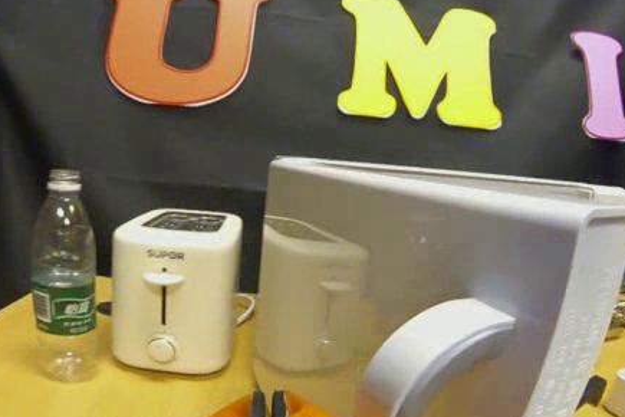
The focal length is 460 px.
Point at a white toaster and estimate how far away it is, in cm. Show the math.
Location: (171, 245)
Edges: (113, 285), (233, 295)
Size in pixels = √((233 - 113)² + (295 - 285)²) = 120 px
True size ≈ 11.3 cm
Depth = focal length × true size / size in pixels = 460 × 11.3 / 120 = 43.3 cm
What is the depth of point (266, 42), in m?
0.78
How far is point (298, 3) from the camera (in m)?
0.79
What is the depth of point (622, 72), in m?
0.81
